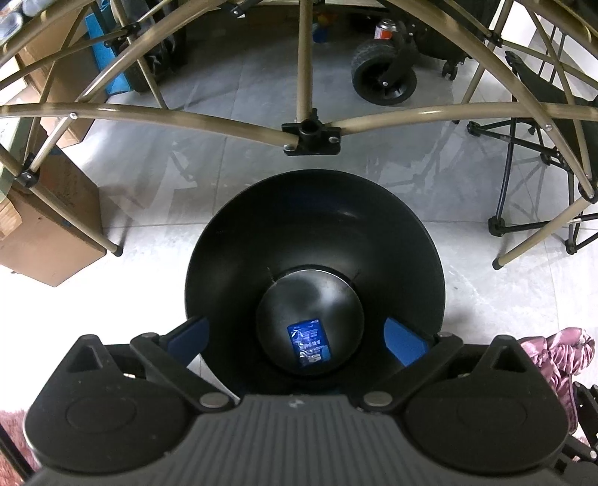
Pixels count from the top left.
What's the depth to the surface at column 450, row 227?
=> Somewhere near 0.528 metres.
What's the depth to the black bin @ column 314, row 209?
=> Somewhere near 0.305 metres.
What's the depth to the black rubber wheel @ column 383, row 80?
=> Somewhere near 0.569 metres.
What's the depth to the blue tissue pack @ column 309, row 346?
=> Somewhere near 0.430 metres.
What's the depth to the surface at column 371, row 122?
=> Somewhere near 0.207 metres.
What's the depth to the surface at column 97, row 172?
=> Somewhere near 0.615 metres.
